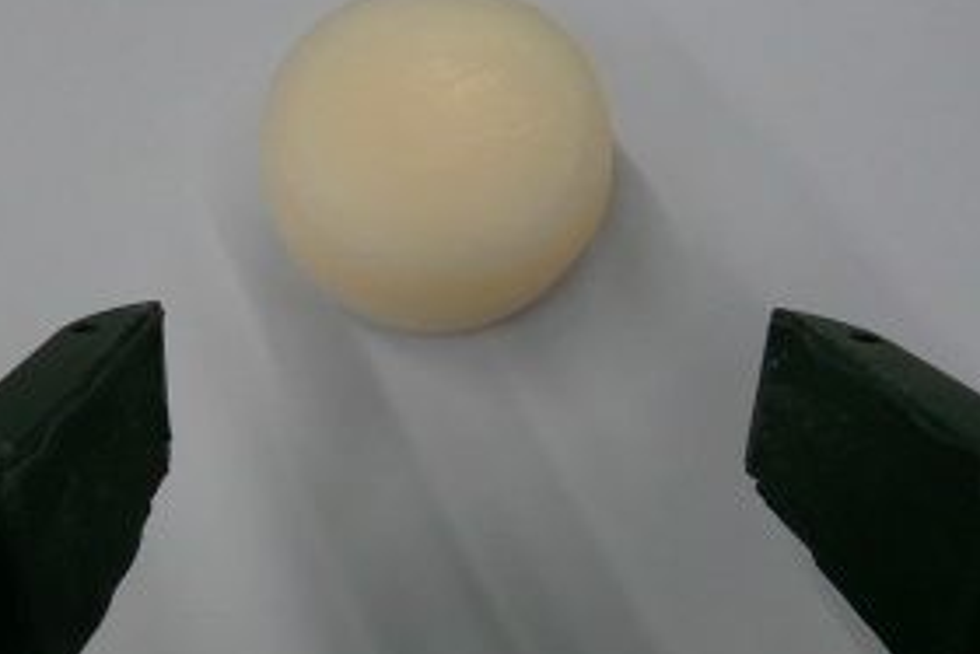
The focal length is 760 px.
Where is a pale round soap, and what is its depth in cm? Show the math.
Pixel: (432, 120)
Edge pixels: (264, 157), (610, 157)
Size in the image = 610 - 264 = 346 px
Real size ≈ 6.1 cm
Depth = focal length × real size / size in the image = 760 × 6.1 / 346 = 13.4 cm
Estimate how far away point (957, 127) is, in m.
0.16
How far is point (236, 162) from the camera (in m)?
0.17
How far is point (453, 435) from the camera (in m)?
0.15
